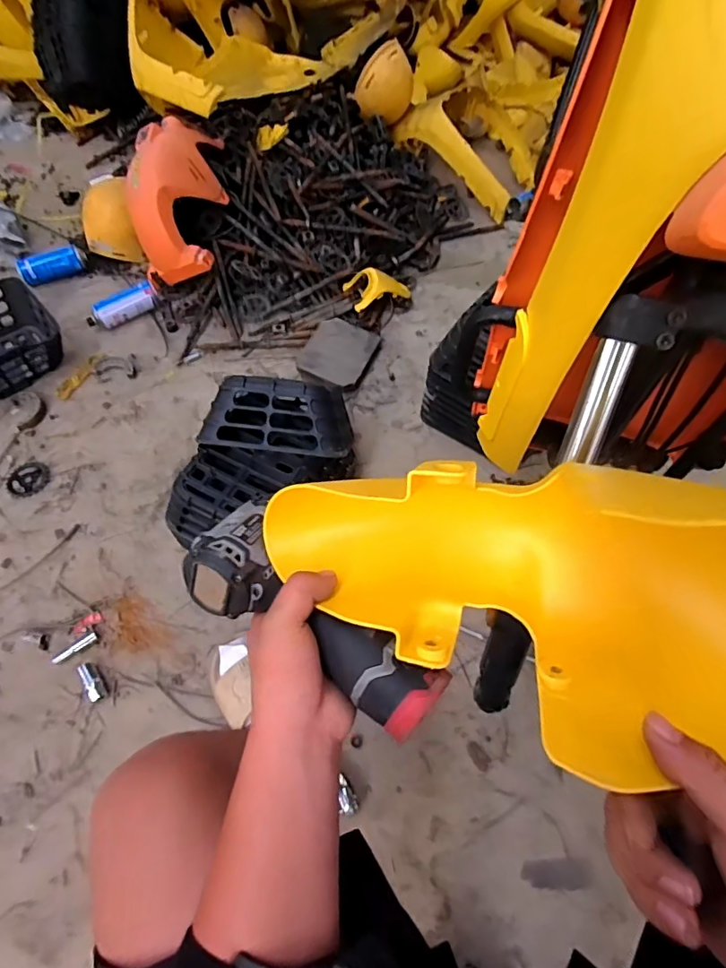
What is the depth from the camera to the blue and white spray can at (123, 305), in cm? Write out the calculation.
Edge pixels: (90, 322), (156, 291)
True size across the view ≈ 18.8 cm
Size in the image = √((156 − 90)² + (322 − 291)²) = 73 px
Focal length ≈ 510 px
Distance from the camera = focal length × true size / size in the image = 510 × 18.8 / 73 = 131.3 cm
